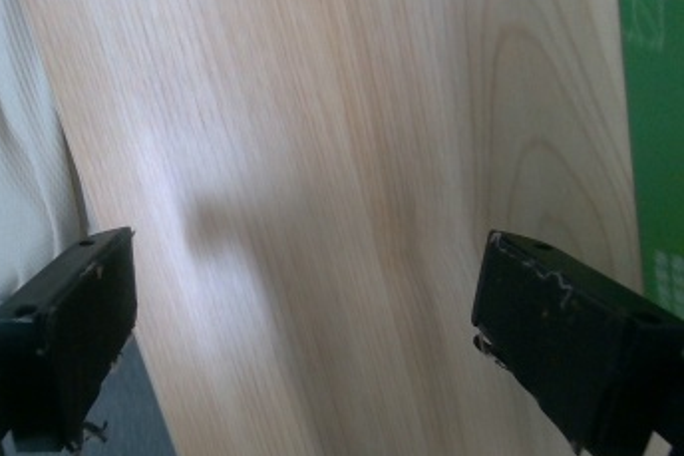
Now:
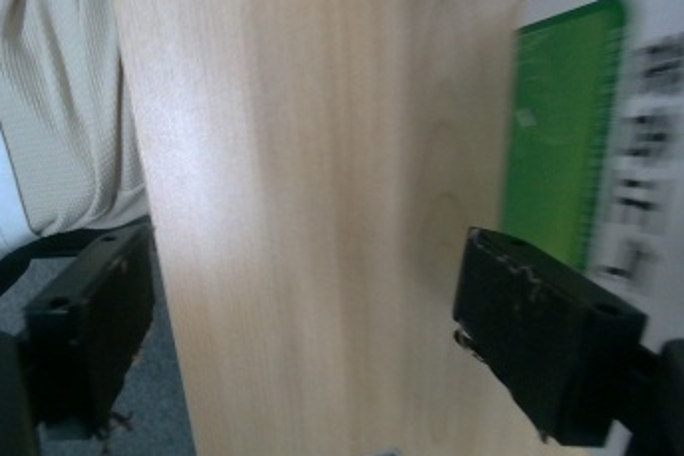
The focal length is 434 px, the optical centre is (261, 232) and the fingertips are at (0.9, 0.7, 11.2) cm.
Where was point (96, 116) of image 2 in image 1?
[35, 134]
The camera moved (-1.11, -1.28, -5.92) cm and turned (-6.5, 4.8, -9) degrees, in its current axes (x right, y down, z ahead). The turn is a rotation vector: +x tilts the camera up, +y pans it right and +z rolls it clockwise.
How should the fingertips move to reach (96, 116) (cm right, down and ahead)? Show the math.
Match in image 1: (35, 134)
Lens distortion: small
Corrected for the turn = (35, 134) rotated by (6.5, -4.8, 9) degrees = (1, 34)
Parallax in x = 1 - 96 = -95 px
Pixels from centre = 1 - 261 = -260 px
Depth = (focal length * move right - pixels from centre * move ahead) / parallax = (434 * (-1.11) - (-260) * (-5.92)) / (-95) = (-481.74 - 1539.2) / (-95) = -2020.94 / (-95) = 21.3 cm
Right of the camera = (x - centre x) * depth / focal length = (96 - 261) * 21.3 / 434 = -8.1 cm
Down from the camera = (y - centre y) * depth / focal length = (116 - 232) * 21.3 / 434 = -5.7 cm
Offset = (right, down, depth) - fingertips = (-8.1, -5.7, 21.3) - (0.9, 0.7, 11.2) = (-9.0, -6.4, 10.1) cm
Would closing now pinch that exact spot? no
